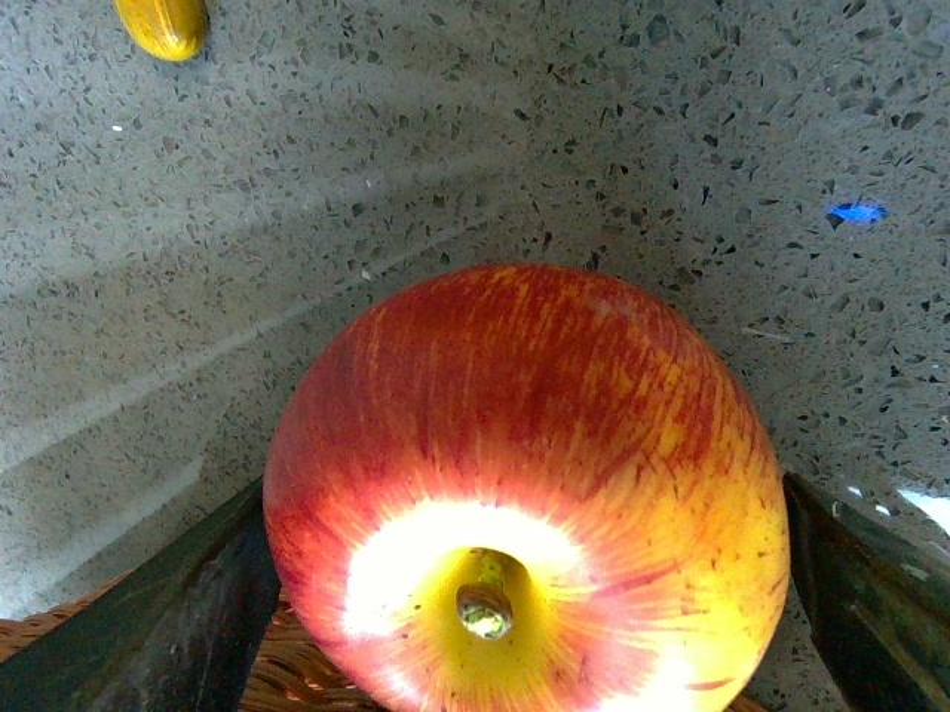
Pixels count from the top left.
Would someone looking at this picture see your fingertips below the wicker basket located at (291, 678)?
nope
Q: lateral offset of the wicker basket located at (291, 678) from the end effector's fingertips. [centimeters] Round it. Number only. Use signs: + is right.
-4
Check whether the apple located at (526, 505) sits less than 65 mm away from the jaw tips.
yep
